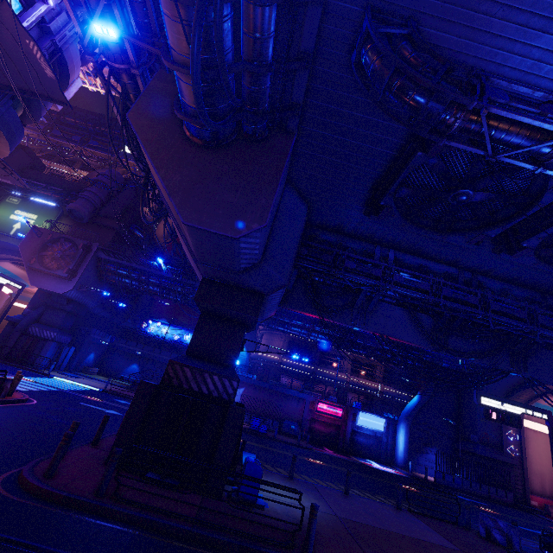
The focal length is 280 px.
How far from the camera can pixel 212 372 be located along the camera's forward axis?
1109cm

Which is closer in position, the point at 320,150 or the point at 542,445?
the point at 320,150

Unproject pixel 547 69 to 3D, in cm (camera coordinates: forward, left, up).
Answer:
(718, -703, 537)

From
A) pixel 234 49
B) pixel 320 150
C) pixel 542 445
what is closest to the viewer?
pixel 234 49

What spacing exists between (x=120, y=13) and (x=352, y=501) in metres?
22.0

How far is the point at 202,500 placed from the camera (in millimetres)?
8500

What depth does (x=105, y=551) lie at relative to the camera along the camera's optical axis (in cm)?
550

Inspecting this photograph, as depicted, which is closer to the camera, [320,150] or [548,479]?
[320,150]

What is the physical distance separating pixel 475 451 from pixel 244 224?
35.3m

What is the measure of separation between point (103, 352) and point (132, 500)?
1454 inches

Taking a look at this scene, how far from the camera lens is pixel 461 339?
1695 cm

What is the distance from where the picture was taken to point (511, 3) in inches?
248

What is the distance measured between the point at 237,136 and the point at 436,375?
33.4 meters

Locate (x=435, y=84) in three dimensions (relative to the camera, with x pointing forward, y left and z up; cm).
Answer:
(596, -342, 414)

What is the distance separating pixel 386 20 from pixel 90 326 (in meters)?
42.7

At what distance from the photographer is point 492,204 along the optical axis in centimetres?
1065

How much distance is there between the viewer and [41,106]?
15.8m

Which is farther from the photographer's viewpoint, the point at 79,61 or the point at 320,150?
the point at 79,61

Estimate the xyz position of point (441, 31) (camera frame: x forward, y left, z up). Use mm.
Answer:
(7039, -4190, 6236)

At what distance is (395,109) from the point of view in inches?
355

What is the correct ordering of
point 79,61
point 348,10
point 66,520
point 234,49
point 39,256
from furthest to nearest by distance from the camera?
point 39,256
point 79,61
point 234,49
point 348,10
point 66,520

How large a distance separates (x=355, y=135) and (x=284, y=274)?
6.17 metres

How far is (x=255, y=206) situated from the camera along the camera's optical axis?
8.91 metres
